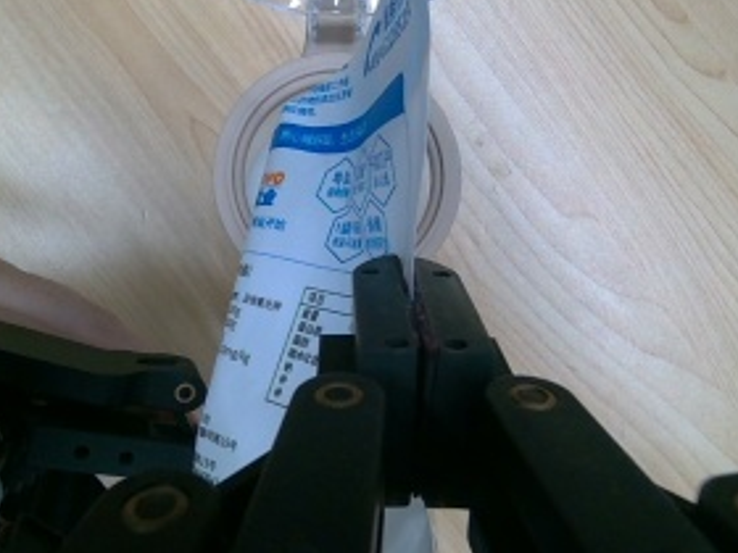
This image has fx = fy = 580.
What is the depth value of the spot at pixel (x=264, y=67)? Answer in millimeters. Approx. 268 millimeters.
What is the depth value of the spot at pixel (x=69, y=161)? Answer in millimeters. Approx. 261 millimeters.
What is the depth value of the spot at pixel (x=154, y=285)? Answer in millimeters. Approx. 266 millimeters.
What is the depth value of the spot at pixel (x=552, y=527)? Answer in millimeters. Approx. 56 millimeters.
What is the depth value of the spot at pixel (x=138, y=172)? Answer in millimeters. Approx. 264 millimeters.
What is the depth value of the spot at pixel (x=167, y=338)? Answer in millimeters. Approx. 267 millimeters.
